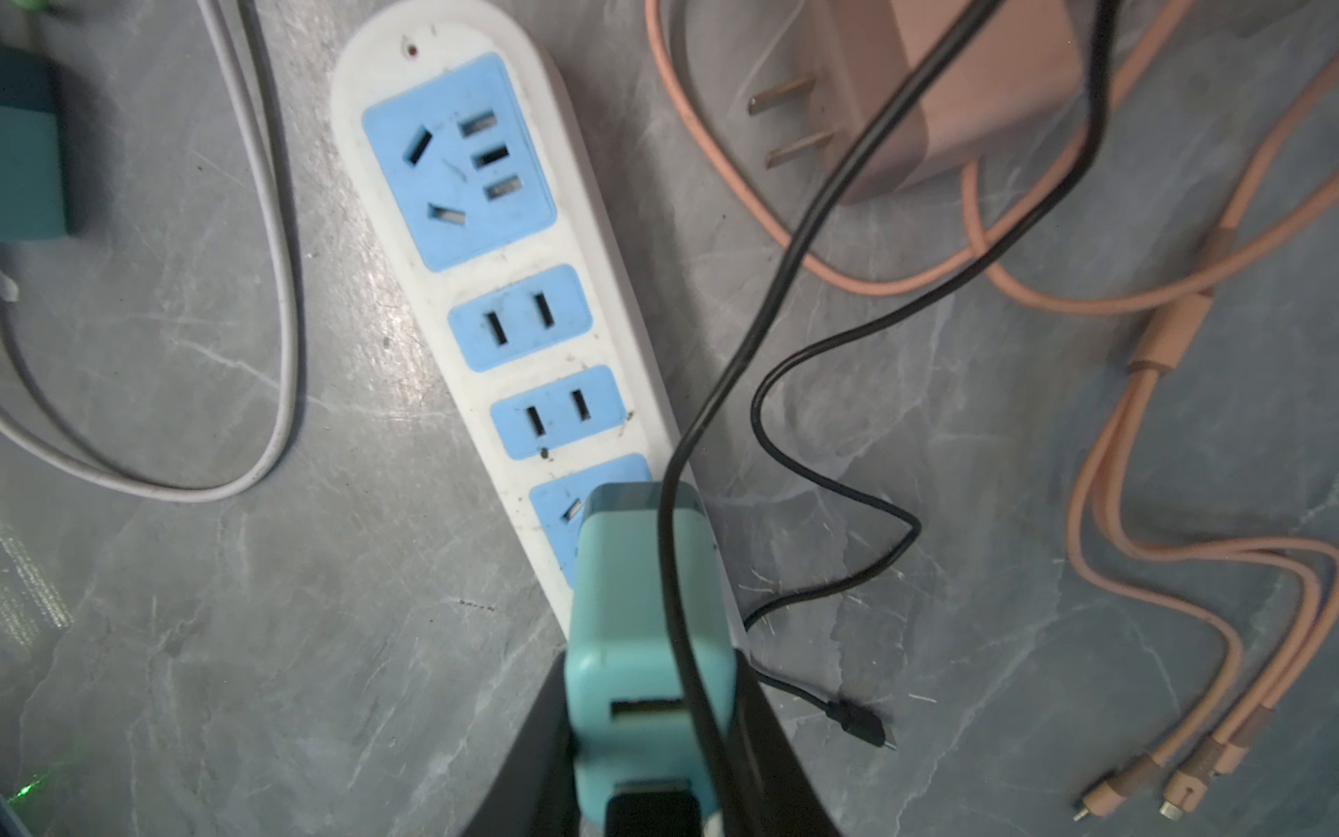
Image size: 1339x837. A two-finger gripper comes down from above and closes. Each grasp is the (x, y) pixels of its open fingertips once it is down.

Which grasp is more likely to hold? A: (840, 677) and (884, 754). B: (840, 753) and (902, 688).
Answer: B

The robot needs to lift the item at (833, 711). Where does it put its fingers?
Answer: [[826, 736], [863, 683]]

